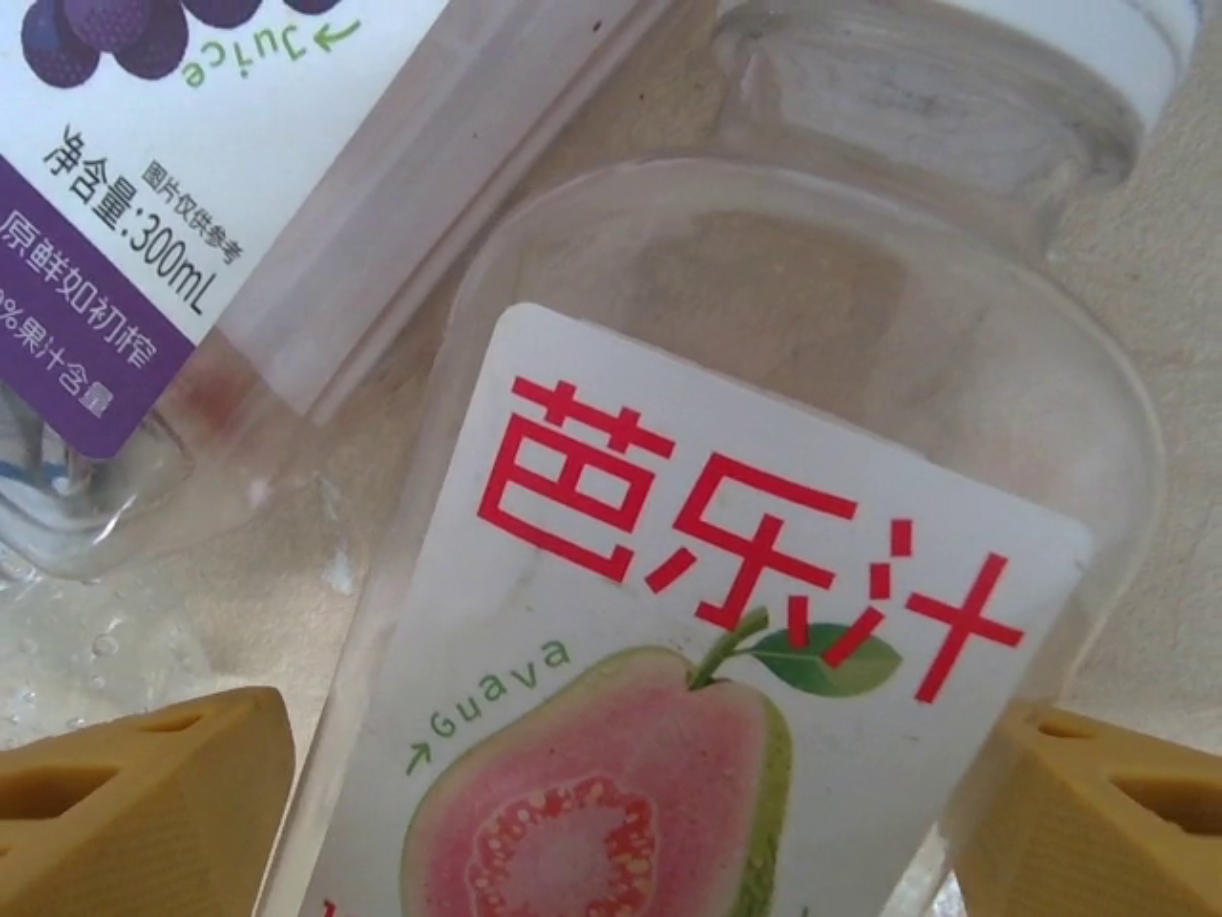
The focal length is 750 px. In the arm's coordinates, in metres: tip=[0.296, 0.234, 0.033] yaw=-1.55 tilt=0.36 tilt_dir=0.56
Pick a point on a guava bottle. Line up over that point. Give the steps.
Guava bottle: pixel (707, 633)
Going straight down, the gripper lands at: (612, 725)
Gap right in the image ≈ 0.014 m
Gap up in the image ≈ 0.025 m
Image right, in the arm's axes = (cos(yaw), sin(yaw)) = (cos(-1.55), sin(-1.55)) = (0.021, -1.000)
Image up, in the arm's axes = (-sin(yaw), cos(yaw)) = (1.000, 0.021)
Move = gap right · image right + gap up · image up = 0.014 · (0.021, -1.000) + 0.025 · (1.000, 0.021) = (0.025, -0.013) m
Goal = tip + move = (0.296, 0.234) + (0.025, -0.013) = (0.321, 0.221) m
Length of the move = √(0.025² + (-0.013)²) = 0.028 m
Lined up already (within 0.02 m)? 0.028 ≥ 0.02, so no
